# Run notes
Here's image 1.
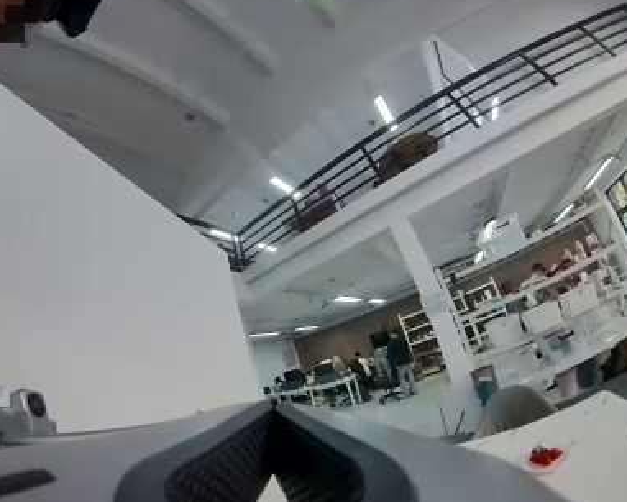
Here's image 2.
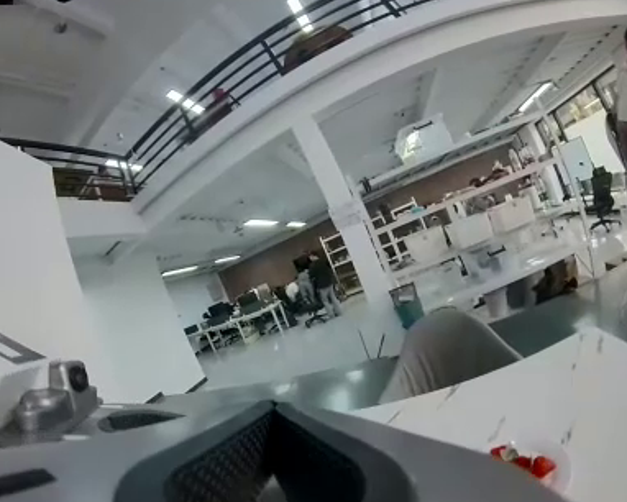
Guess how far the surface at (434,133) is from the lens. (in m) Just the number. 2.00
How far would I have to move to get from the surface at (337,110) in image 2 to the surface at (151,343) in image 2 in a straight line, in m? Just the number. 4.23
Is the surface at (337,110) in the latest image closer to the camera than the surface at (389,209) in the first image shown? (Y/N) Y.
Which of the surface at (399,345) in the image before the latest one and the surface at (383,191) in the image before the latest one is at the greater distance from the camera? surface at (399,345) in the image before the latest one
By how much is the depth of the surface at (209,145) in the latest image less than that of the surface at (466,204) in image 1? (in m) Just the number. 1.02
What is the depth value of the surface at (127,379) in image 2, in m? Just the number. 2.73
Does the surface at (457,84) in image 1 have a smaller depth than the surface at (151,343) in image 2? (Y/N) Y.
